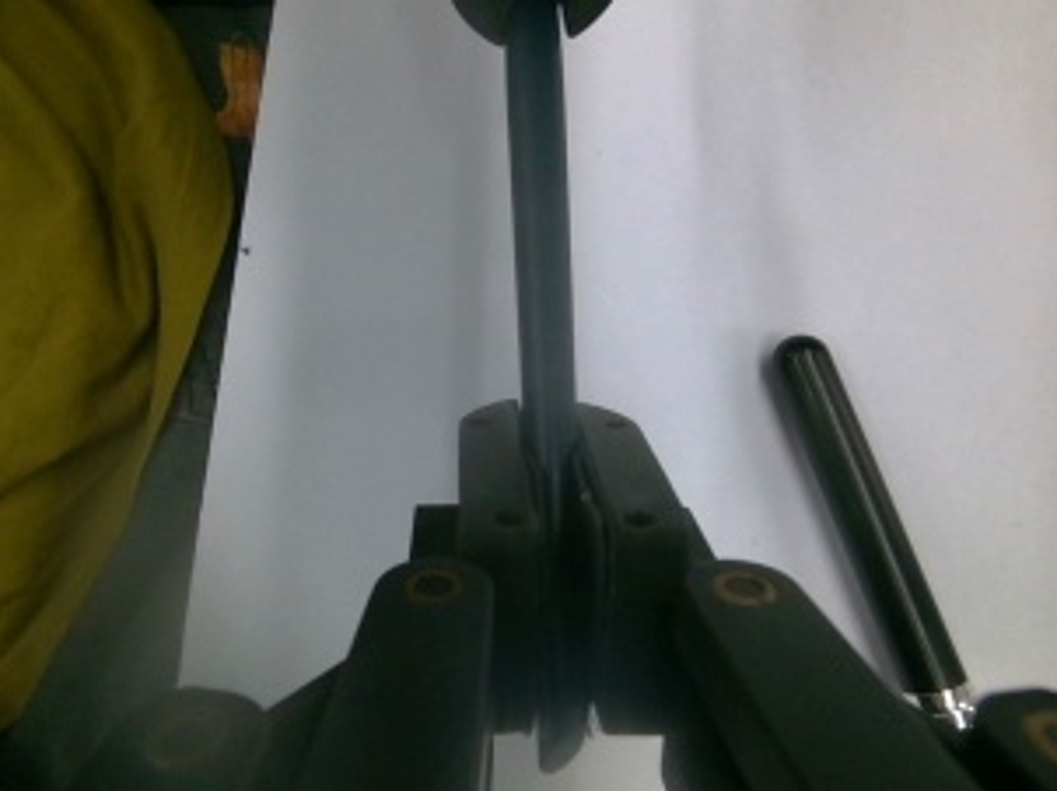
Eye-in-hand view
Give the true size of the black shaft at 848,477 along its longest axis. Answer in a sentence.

The real-world length of the black shaft at 848,477 comes to approximately 74 mm.

